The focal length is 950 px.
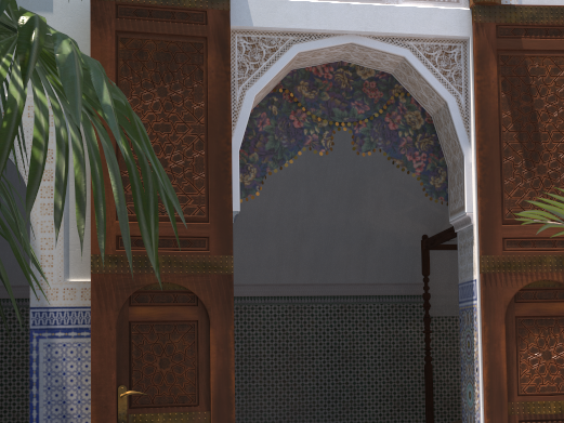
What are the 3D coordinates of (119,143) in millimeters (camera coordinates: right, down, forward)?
(-422, -175, 2543)

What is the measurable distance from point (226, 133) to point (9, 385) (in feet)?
10.9

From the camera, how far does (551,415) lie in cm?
401

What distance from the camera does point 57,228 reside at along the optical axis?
3365mm

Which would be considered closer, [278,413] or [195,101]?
[195,101]

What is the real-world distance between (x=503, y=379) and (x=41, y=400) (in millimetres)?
1940

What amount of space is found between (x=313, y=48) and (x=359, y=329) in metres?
3.08

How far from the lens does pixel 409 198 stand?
7.05 meters

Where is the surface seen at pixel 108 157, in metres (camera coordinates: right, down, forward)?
(-0.56, -0.17, 3.19)

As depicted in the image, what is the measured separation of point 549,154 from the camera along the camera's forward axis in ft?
13.7

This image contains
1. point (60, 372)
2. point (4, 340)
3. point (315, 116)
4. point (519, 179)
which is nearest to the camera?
point (60, 372)

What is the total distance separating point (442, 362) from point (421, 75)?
3.17 metres

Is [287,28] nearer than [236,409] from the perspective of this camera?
Yes

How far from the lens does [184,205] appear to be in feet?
13.1

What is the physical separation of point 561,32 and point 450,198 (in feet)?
2.93

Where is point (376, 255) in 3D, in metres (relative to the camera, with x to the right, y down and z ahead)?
(0.69, 0.33, 6.96)

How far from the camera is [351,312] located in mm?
6872

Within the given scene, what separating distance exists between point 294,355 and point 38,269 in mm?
3334

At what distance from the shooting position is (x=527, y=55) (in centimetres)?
425

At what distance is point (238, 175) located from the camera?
4.12m

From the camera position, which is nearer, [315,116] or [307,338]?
[315,116]

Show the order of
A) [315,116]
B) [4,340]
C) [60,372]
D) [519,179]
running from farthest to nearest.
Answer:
1. [4,340]
2. [315,116]
3. [519,179]
4. [60,372]

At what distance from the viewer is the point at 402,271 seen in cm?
696
